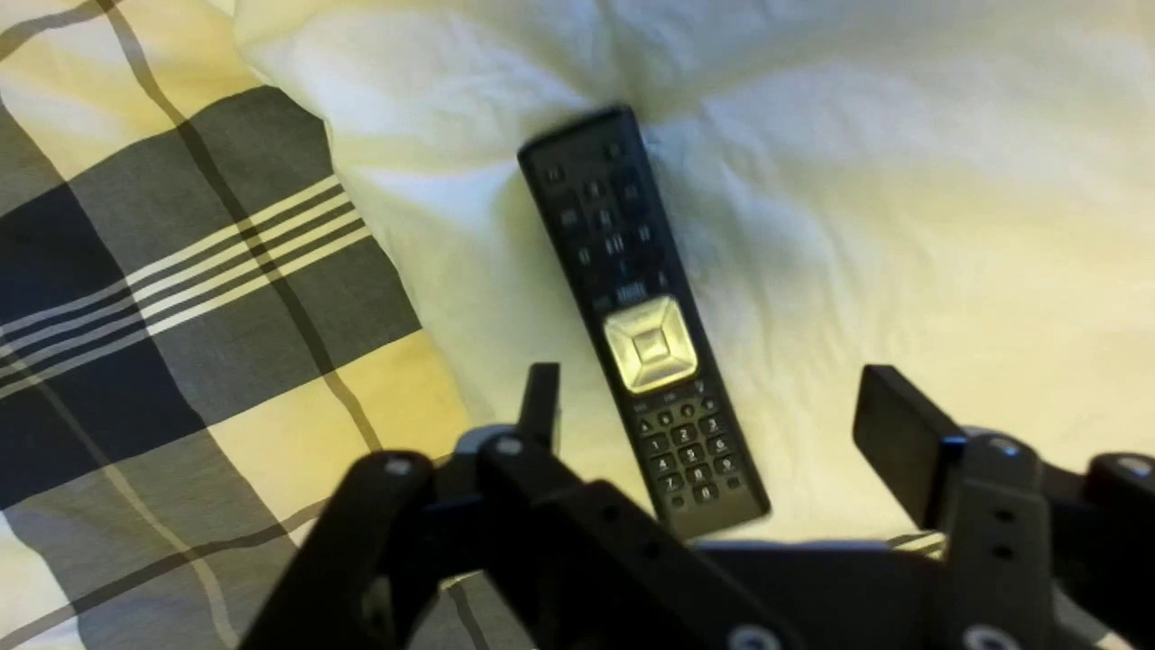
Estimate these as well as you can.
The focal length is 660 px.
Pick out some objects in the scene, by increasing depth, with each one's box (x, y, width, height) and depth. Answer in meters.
- black remote control: [518, 107, 253, 431], 0.271 m
- plaid blanket: [0, 0, 529, 650], 0.384 m

